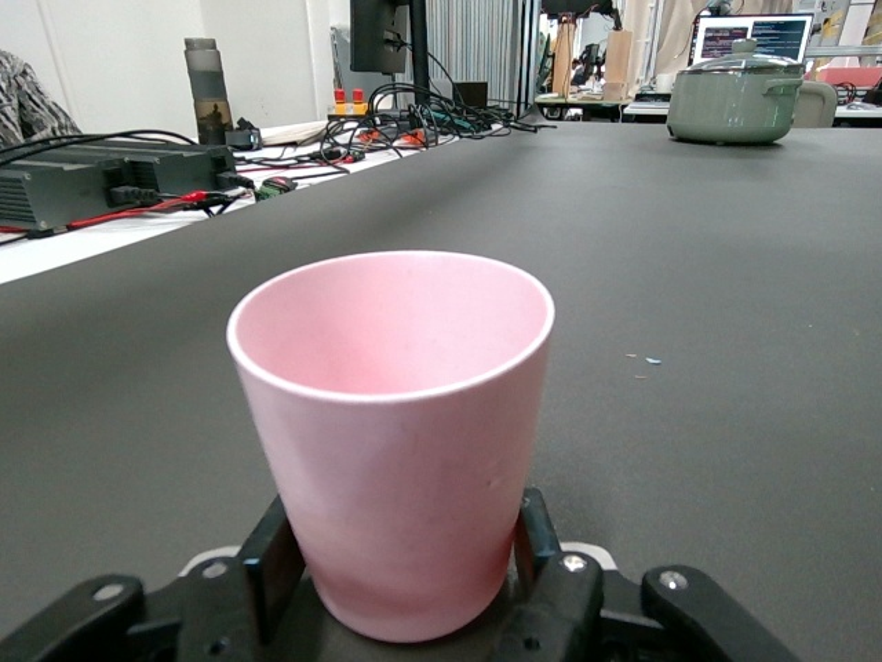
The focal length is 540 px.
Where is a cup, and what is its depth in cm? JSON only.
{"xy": [390, 368], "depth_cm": 15.9}
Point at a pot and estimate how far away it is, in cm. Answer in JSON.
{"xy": [736, 97], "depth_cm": 103.5}
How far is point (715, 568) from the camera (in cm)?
15.3
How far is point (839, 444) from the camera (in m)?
0.20
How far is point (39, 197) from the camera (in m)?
0.50
